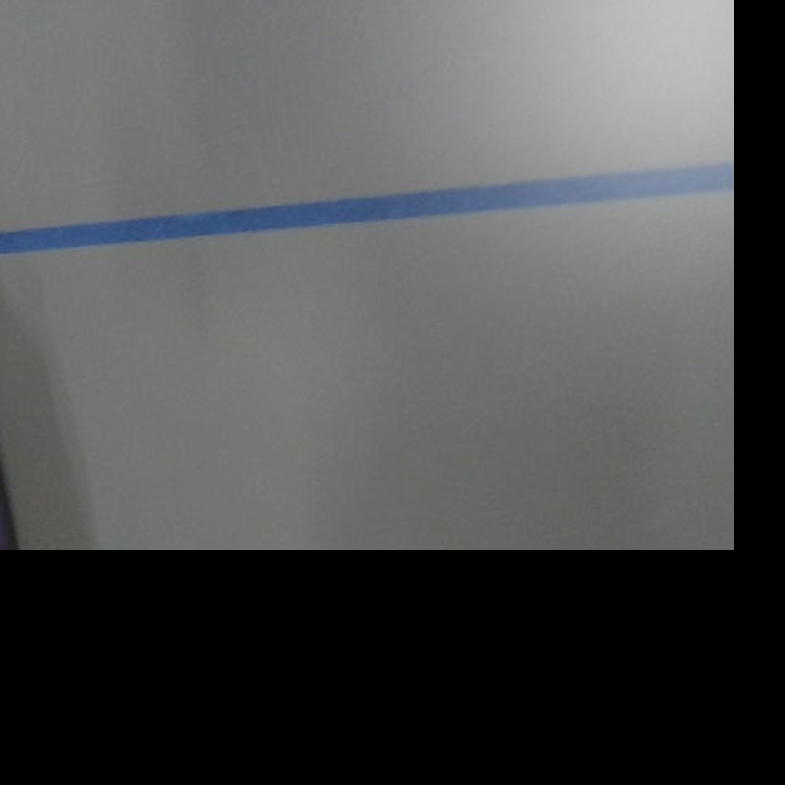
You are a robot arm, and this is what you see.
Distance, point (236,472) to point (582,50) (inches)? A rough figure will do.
Roughly 8 inches.
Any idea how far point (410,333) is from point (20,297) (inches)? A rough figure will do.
Roughly 7 inches.
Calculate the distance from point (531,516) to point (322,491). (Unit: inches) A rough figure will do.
Roughly 3 inches.
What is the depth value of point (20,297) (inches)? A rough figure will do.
Roughly 13 inches.
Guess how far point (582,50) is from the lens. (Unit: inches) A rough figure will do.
Roughly 11 inches.
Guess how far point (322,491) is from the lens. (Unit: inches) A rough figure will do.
Roughly 12 inches.
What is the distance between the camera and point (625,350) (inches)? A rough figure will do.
Roughly 11 inches.
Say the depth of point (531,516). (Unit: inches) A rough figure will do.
Roughly 11 inches.
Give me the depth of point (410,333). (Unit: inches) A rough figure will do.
Roughly 12 inches.
